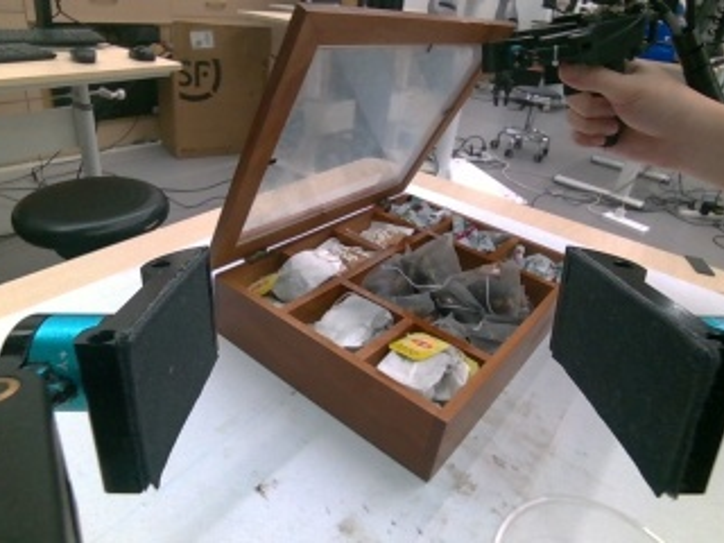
Which object lies further away from the lens, the lid at x=360, y=111 or the box at x=349, y=385? -> lid
Depth reading at the spot at pixel x=428, y=209, in millimeters? Leave out the unit. -> 506
distance the lid at x=360, y=111 and the box at x=349, y=385
Give it in millimeters. Leave out the unit. -> 187
I'm wondering how far the spot at pixel x=428, y=209 is from the spot at pixel x=340, y=247. Give it in millimeters. Leave out the unit. -> 129
Tell me how much more distant the spot at pixel x=116, y=50 is than the spot at pixel x=340, y=247. Give it in millimeters. Leave out the unit. -> 1110
